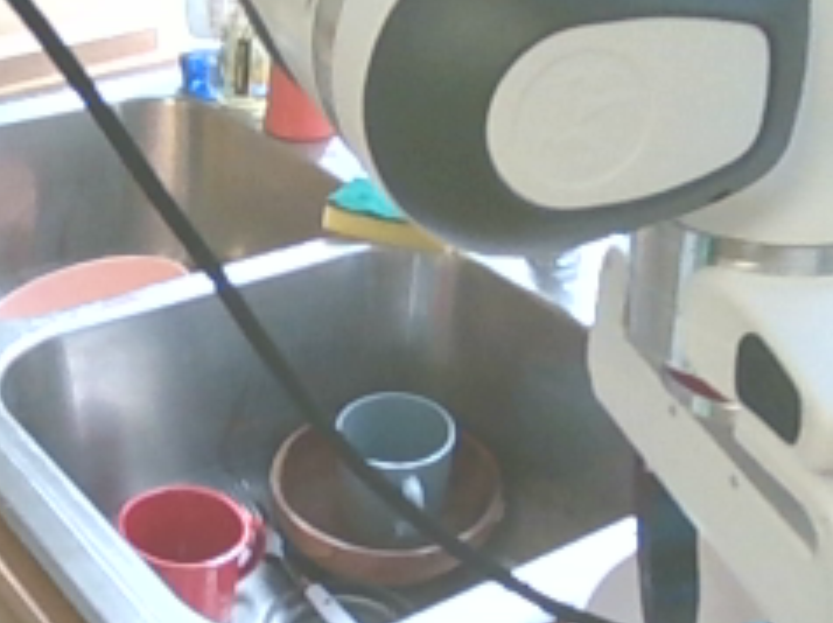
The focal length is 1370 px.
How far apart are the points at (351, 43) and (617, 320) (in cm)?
20.8
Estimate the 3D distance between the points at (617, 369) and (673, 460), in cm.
5.2
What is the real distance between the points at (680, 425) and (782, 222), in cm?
11.1
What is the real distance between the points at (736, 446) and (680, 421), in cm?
3.5
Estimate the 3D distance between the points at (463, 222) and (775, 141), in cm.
7.8
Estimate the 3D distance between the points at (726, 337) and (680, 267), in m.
0.03
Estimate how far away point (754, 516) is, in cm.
42.6
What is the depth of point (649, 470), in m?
0.52
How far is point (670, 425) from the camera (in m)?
0.48
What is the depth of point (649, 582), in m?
0.55
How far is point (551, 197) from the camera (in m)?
0.33
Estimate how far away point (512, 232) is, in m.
0.34
